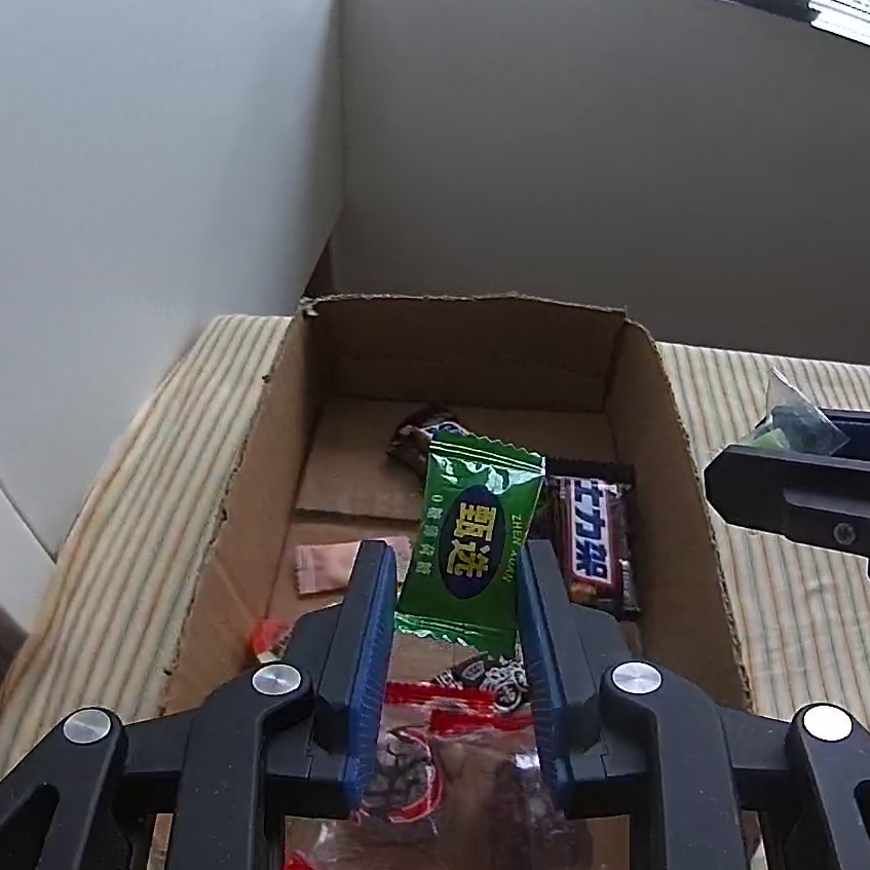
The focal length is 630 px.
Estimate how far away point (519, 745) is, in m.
0.169
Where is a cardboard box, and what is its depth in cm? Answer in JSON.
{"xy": [556, 378], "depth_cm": 32.3}
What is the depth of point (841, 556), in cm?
27.1
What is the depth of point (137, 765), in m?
0.061
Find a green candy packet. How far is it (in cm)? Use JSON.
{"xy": [481, 490], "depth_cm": 12.8}
